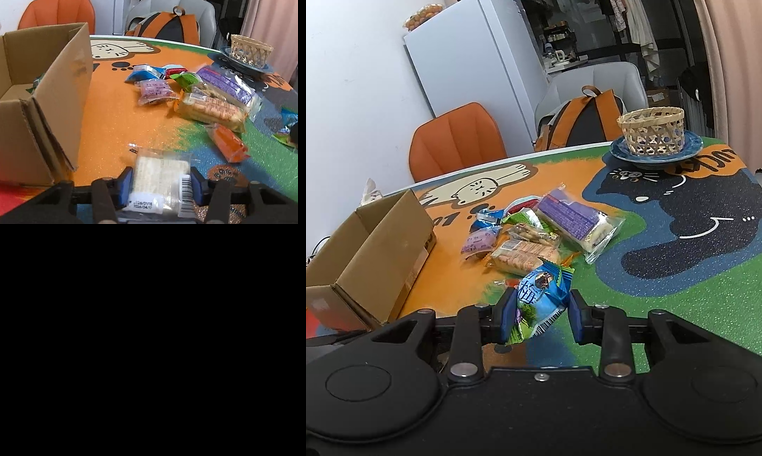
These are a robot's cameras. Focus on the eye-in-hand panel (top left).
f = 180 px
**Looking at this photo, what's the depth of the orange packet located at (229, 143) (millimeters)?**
The camera is 194 mm from the orange packet located at (229, 143).

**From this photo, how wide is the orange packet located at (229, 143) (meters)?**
Somewhere near 0.025 m.

